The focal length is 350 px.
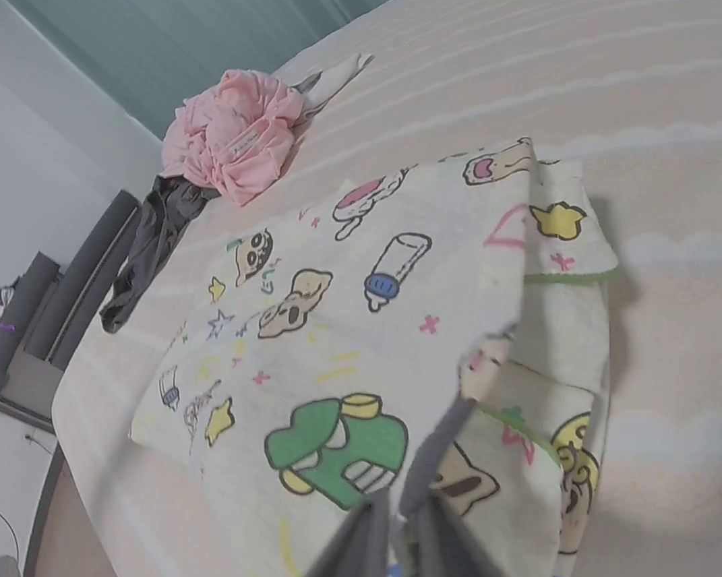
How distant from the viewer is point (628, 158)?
14.8 centimetres

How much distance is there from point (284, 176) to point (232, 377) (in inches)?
13.28

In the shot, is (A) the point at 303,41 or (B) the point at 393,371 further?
(A) the point at 303,41

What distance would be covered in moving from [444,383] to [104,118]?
2771 mm

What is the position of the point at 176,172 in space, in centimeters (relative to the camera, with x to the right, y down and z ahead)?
(-35.5, -22.2, 61.9)

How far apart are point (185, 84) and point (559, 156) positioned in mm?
2283

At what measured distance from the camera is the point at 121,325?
21.96 inches

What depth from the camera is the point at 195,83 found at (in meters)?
1.772

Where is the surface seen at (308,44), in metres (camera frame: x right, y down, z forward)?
(-0.259, -1.129, 1.441)

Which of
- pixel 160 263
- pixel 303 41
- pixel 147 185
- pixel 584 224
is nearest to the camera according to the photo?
pixel 584 224

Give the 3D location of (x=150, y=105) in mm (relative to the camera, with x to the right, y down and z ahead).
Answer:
(-1385, -1199, 1977)

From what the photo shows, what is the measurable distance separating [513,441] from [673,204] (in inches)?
5.34

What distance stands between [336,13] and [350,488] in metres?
1.718

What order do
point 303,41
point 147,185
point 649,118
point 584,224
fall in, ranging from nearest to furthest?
point 584,224 → point 649,118 → point 303,41 → point 147,185

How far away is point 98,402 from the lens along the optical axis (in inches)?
17.45

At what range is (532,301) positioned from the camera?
0.096 meters

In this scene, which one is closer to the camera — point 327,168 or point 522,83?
point 522,83

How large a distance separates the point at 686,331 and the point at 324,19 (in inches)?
68.01

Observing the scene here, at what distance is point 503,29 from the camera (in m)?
0.325

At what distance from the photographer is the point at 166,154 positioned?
627 mm

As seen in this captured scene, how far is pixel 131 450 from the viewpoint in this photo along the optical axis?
0.294 meters

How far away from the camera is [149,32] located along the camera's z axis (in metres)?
1.503

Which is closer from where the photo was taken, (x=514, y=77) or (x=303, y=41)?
(x=514, y=77)
